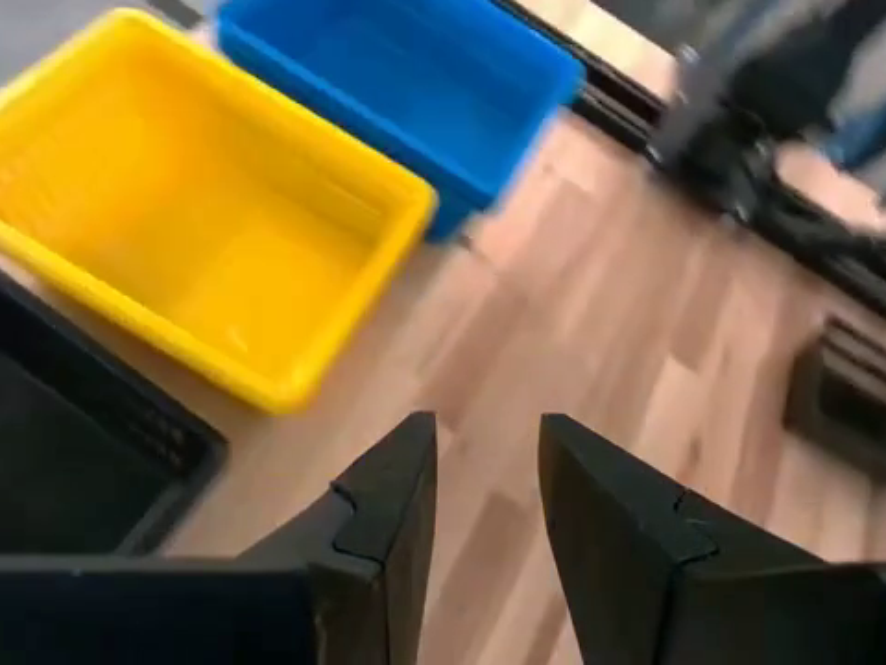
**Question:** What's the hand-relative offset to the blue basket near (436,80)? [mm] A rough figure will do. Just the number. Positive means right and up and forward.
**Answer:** [-16, 79, 306]

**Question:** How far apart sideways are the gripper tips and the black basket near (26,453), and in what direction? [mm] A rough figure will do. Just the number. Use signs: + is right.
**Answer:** -180

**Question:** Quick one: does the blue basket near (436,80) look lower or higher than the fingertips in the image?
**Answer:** higher

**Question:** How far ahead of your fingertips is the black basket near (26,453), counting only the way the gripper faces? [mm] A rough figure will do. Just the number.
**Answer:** 113

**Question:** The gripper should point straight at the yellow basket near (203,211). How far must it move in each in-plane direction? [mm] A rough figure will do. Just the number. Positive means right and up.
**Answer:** [-129, 14]

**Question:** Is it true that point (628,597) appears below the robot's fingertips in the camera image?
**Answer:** yes

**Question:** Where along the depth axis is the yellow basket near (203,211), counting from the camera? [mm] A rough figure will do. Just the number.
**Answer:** 293

